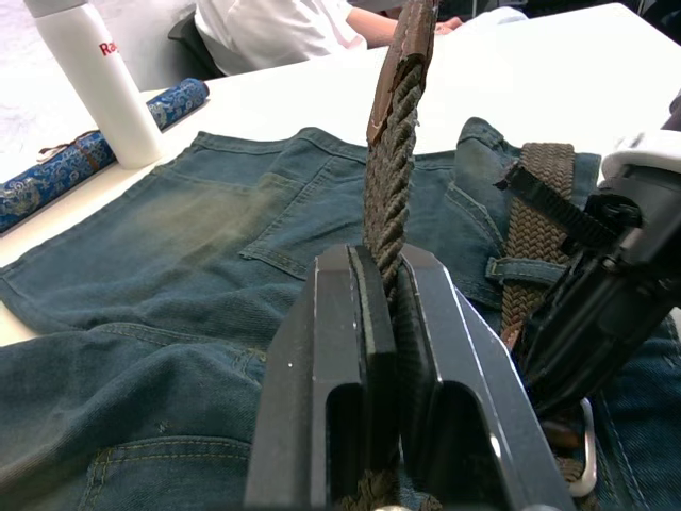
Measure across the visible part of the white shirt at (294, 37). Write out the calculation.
True size ≈ 33.9 cm
Endpoints: (202, 37), (363, 37)
Apparent size = 363 − 202 = 161 px
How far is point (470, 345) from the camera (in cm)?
6.2
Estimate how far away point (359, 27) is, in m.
0.97
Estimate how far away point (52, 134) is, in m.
0.59
